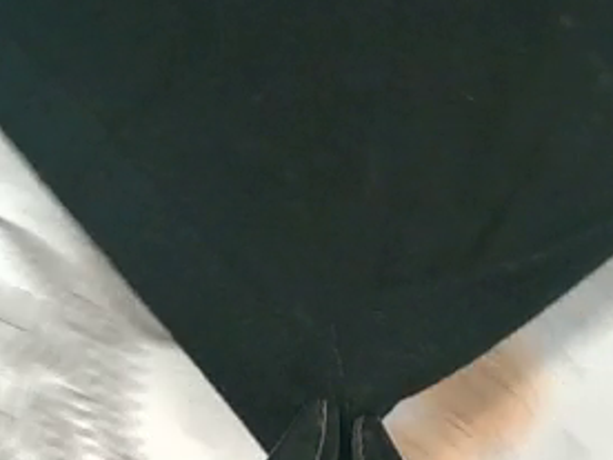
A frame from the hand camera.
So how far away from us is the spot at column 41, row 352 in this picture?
262 mm
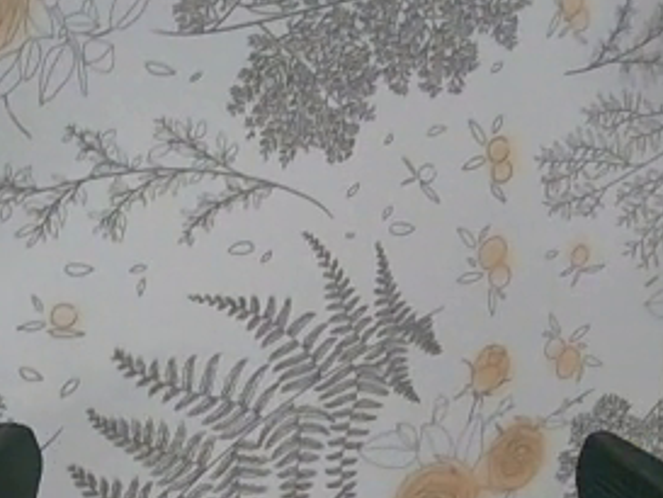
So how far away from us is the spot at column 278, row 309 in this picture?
308 mm
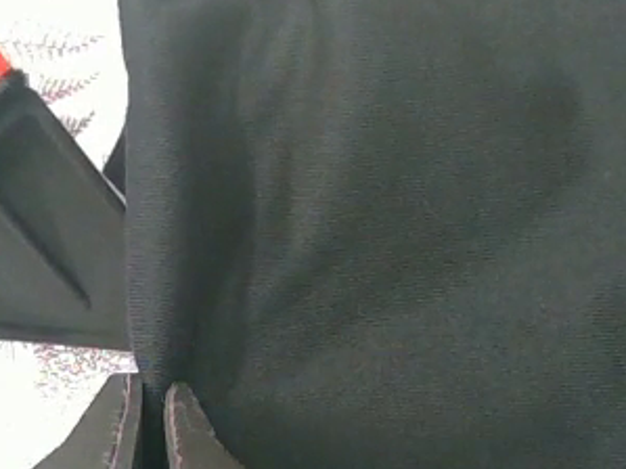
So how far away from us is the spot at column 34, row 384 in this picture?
243 mm
